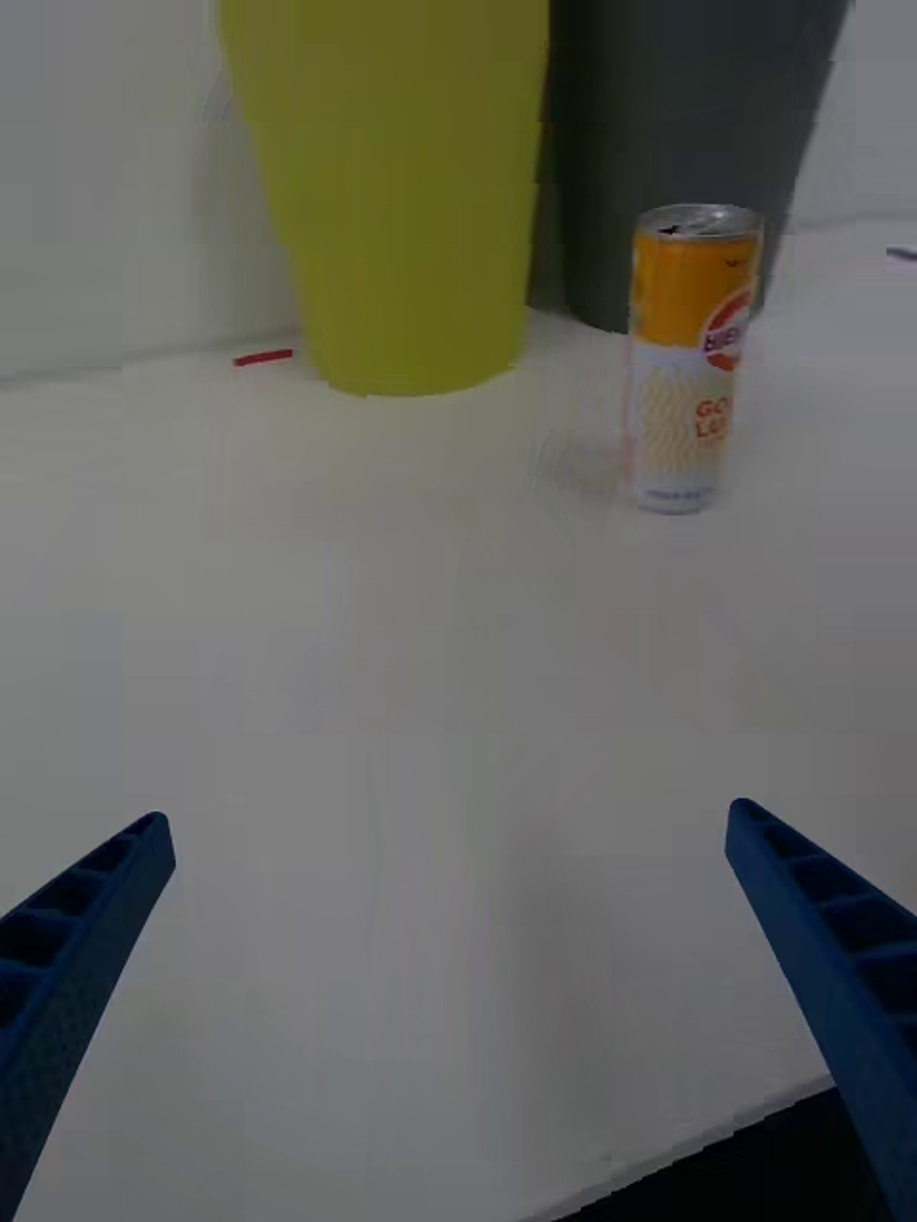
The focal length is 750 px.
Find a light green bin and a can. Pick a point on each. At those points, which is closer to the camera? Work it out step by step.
Light green bin: at (402, 191), depth ~ 42.0 cm
Can: at (694, 361), depth ~ 32.6 cm
Depths: 32.6 < 42.0
Closer to the camera: can
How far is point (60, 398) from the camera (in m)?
0.55
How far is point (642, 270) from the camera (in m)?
0.32
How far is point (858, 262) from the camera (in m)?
0.66
